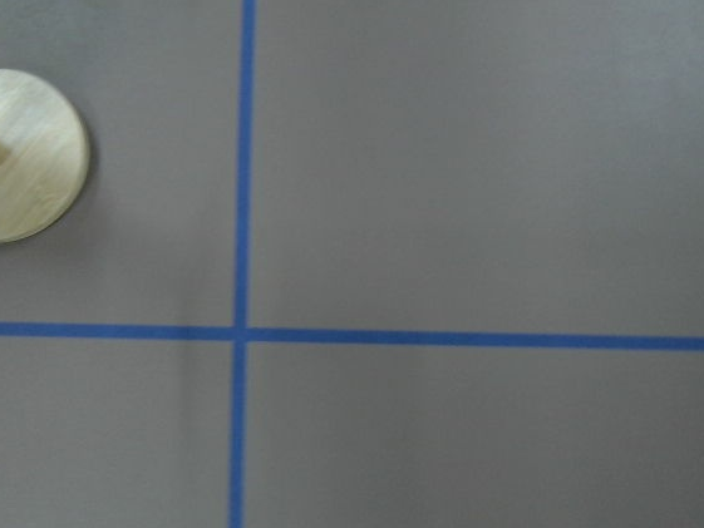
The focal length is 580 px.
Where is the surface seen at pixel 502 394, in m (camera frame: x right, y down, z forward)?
(0.105, 0.091, 0.405)

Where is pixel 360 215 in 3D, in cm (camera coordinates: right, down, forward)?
(0.6, -3.5, 42.1)

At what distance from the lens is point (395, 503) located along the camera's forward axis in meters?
0.39

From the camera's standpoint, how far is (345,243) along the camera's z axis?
16.45 inches

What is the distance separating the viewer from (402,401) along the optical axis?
0.40 m

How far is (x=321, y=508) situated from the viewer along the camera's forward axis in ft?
1.28

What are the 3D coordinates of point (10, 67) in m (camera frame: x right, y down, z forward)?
(-0.251, -0.145, 0.431)

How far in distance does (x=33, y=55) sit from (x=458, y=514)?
44.9 centimetres

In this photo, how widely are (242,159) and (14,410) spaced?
0.23 meters

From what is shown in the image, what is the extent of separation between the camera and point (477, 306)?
1.356 feet

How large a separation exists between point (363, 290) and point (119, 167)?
196mm

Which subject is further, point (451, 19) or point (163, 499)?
point (451, 19)

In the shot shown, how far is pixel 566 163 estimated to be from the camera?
430 mm

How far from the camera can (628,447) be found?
1.317 ft

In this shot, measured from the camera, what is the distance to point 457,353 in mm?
408

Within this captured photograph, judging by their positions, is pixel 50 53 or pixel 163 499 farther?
pixel 50 53

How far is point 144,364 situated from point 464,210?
25.1cm

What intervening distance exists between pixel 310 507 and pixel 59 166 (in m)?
0.29

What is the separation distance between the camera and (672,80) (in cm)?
44.0

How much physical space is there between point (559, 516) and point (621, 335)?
0.13 metres

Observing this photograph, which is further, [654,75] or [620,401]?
[654,75]
